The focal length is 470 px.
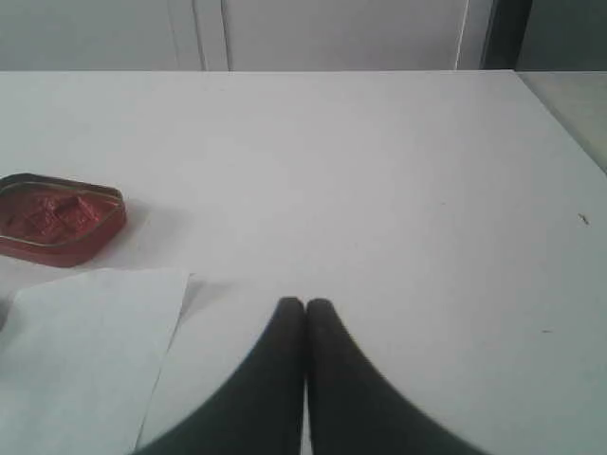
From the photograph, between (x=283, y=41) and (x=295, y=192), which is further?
(x=283, y=41)

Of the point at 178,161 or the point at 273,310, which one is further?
the point at 178,161

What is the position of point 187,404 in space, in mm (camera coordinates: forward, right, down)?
(275, -67, 116)

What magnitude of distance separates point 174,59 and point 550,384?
0.832 meters

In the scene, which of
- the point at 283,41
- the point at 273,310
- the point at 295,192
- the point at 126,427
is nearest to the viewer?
the point at 126,427

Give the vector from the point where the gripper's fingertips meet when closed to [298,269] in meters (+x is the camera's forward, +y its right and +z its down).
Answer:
(0.242, -0.003, 0.018)

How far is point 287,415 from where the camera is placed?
0.220 ft

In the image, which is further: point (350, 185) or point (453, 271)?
point (350, 185)

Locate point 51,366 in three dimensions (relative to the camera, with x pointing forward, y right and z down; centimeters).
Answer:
(29.7, -15.7, 10.1)

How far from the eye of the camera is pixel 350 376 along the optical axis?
78 mm

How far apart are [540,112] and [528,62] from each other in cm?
35.8

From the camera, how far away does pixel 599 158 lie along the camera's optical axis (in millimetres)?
496

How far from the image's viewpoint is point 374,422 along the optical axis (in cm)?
6.4

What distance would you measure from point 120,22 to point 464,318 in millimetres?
819

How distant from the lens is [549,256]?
1.217 ft

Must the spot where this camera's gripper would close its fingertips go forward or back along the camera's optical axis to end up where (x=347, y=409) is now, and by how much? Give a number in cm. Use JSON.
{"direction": "back", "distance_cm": 5.2}

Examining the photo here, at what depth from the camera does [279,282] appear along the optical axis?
1.153ft

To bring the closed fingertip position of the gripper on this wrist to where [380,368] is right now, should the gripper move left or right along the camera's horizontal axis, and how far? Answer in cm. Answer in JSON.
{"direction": "right", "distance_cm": 4.9}

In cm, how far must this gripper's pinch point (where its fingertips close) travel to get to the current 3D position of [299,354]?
3.3

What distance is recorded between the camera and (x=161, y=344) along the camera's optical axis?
309mm

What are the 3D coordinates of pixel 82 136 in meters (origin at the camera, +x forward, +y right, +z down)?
(0.542, -0.253, -0.078)

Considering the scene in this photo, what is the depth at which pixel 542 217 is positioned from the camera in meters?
0.411

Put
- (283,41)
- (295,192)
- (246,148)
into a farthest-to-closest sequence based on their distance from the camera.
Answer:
(283,41) → (246,148) → (295,192)

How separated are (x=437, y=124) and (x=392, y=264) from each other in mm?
256

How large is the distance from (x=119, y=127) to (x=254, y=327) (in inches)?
13.85

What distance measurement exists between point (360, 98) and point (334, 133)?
10.9cm

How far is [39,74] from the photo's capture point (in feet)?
2.327
